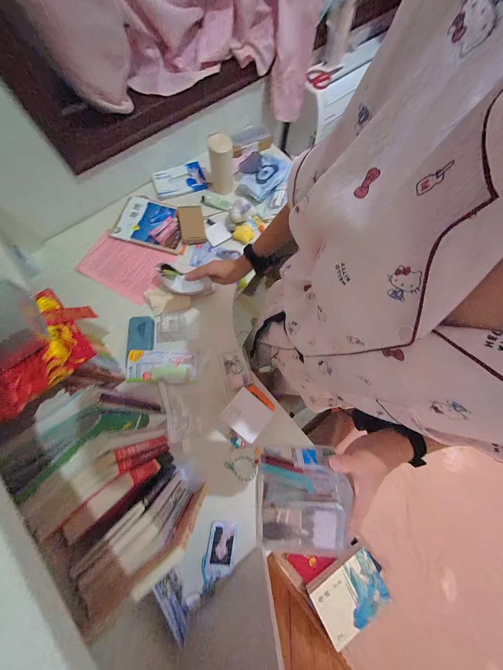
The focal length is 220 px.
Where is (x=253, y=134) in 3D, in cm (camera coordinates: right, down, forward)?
(1.0, -81.3, 87.7)

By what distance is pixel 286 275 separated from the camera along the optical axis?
0.375 metres

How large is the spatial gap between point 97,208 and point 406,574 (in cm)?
183.2

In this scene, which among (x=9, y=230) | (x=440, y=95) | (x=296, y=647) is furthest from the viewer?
(x=296, y=647)

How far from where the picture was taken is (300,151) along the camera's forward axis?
1.015 metres

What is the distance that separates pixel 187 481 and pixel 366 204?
0.695 meters

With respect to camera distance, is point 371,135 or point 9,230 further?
point 9,230

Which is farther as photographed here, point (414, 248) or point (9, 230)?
point (9, 230)

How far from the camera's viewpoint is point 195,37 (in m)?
0.656

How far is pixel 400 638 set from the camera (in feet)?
2.646

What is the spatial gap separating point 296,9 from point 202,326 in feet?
3.510

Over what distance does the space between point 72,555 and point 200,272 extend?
0.591m

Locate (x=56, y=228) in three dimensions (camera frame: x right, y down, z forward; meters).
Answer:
(-0.665, -0.361, 0.737)

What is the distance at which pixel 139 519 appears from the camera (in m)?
0.390

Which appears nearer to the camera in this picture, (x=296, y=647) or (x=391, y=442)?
(x=391, y=442)

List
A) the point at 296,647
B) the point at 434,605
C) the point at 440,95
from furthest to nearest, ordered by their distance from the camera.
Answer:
the point at 434,605, the point at 296,647, the point at 440,95

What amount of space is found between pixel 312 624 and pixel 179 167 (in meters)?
1.780

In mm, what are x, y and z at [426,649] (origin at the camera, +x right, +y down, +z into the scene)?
(646, 1167, 801)

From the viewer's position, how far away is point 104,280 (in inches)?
28.72

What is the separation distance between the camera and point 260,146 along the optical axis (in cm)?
89.0

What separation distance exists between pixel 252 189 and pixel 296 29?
52.1 centimetres

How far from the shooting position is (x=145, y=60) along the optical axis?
621mm

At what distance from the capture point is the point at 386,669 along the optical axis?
749mm
